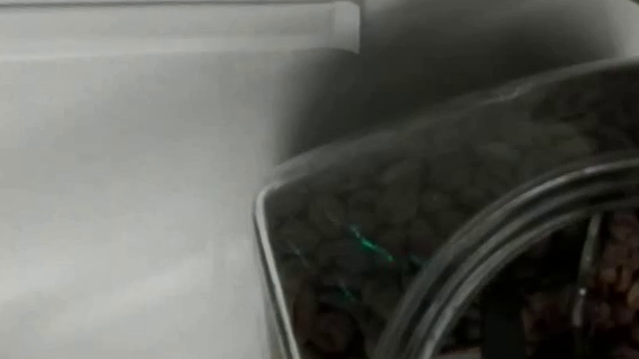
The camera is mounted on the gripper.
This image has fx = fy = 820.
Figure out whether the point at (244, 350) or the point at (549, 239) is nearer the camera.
point at (549, 239)
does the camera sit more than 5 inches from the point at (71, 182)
yes
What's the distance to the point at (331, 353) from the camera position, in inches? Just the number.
6.7
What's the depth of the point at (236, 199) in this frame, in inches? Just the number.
10.6
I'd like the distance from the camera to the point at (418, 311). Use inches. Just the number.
5.7
